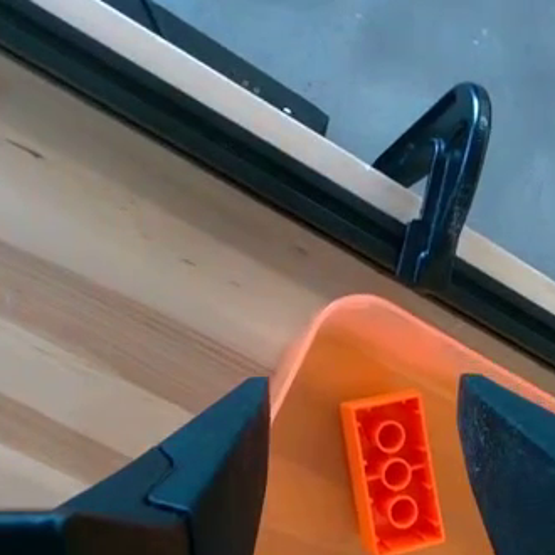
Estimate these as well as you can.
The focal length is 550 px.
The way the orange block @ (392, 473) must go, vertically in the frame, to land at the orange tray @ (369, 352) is up.
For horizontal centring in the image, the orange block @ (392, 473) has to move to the left.
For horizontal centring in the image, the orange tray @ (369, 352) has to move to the left.
